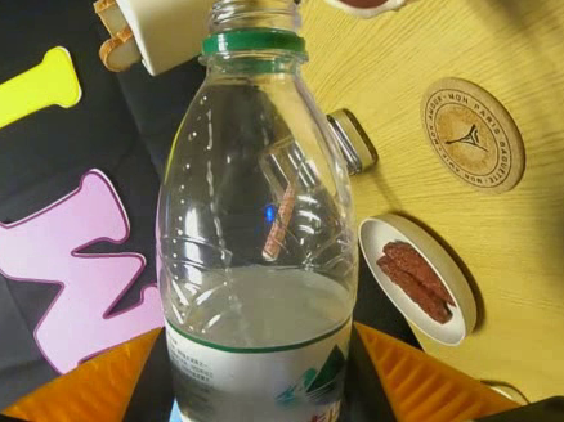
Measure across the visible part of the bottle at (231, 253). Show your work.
Physical size ≈ 5.5 cm
Opposite edges: (156, 253), (357, 253)
Size in pixels = 357 − 156 = 201 px
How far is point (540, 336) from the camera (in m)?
0.279
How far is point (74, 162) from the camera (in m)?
0.681
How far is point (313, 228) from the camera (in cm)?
10.6
